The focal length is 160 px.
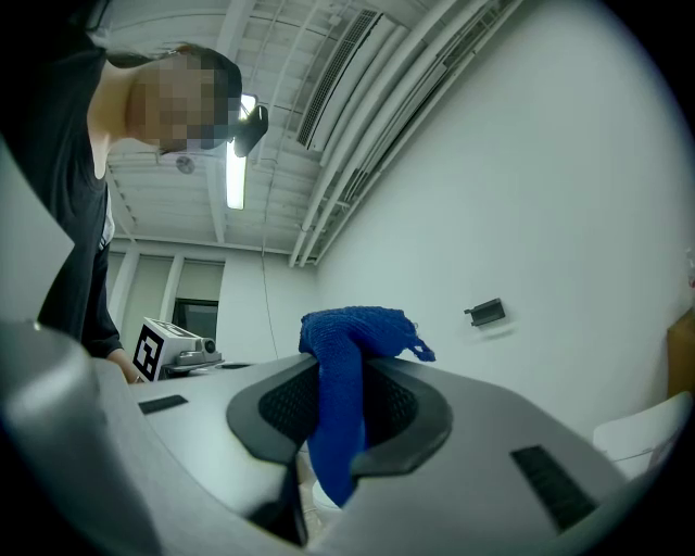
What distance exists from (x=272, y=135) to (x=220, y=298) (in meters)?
2.125

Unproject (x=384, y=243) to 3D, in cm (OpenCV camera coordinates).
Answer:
(34.7, -26.3, 142.9)

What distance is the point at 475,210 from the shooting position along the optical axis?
0.749 metres

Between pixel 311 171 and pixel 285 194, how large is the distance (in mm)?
473

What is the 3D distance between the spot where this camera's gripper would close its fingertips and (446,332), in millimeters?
1016

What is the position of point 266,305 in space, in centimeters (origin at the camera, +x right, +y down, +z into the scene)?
(-117.1, 47.9, 226.4)

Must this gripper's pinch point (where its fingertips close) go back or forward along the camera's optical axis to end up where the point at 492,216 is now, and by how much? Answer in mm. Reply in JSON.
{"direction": "forward", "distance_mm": 557}

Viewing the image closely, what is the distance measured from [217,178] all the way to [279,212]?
927mm

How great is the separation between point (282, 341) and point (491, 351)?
7.474ft

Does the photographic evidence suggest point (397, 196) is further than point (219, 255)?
No

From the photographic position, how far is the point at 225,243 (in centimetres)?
218.6

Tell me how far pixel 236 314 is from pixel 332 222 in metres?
1.945

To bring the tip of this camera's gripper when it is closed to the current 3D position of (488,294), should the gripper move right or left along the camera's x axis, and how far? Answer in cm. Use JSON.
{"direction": "right", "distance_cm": 72.9}

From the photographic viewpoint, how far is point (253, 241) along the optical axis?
2452mm

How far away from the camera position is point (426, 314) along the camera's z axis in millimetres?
1010

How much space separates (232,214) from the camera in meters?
1.974

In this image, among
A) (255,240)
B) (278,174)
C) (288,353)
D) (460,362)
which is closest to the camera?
(460,362)

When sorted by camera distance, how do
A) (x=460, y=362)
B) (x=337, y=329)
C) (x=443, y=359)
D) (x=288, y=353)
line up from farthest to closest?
1. (x=288, y=353)
2. (x=443, y=359)
3. (x=460, y=362)
4. (x=337, y=329)

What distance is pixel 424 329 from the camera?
39.73 inches

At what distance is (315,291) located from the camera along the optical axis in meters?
2.750

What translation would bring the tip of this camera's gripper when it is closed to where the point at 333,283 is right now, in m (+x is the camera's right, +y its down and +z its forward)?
(-0.163, 0.098, 2.190)

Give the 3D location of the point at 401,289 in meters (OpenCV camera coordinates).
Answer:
(0.427, 0.125, 1.229)

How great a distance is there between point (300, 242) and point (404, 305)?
167.5cm

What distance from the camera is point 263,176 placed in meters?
1.625

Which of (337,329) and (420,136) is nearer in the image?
(337,329)

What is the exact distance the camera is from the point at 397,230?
129.9cm

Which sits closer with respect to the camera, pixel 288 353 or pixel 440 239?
pixel 440 239
